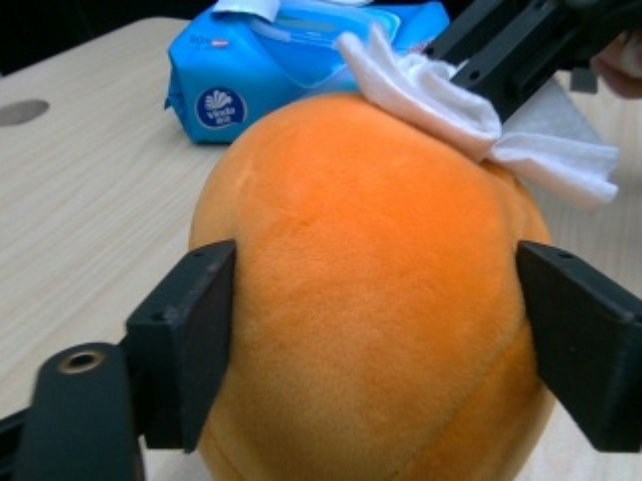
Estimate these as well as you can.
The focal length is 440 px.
depth at the point at 544,115 (millimeters) = 133
deeper of the point at 39,357 and the point at 127,175 = point at 127,175
deeper object, the point at 516,203 vs the point at 73,61 = point at 73,61
the point at 460,47 distance from viewpoint (millimeters) = 134
